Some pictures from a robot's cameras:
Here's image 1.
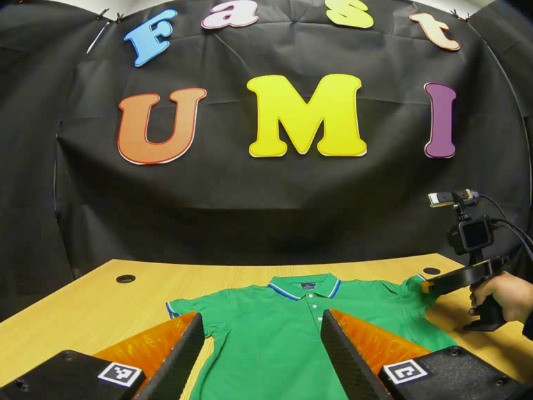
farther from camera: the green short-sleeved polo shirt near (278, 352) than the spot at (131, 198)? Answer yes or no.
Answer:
No.
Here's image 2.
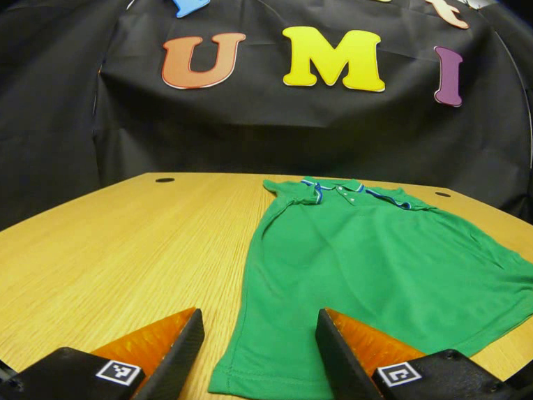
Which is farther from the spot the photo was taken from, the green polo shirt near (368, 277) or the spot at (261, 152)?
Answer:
The spot at (261, 152).
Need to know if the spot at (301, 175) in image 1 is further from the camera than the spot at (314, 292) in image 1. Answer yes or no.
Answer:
Yes.
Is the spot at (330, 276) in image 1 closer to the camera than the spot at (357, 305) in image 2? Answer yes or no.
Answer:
No.
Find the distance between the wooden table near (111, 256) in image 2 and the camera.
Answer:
About 21.7 centimeters.
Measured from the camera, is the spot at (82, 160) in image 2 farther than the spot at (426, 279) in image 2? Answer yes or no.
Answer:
Yes.
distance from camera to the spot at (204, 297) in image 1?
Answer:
About 39.1 centimeters.
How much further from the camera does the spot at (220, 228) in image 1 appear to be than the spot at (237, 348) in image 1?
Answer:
About 38.3 centimeters.
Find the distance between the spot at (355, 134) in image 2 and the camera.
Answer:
About 67.1 centimeters.
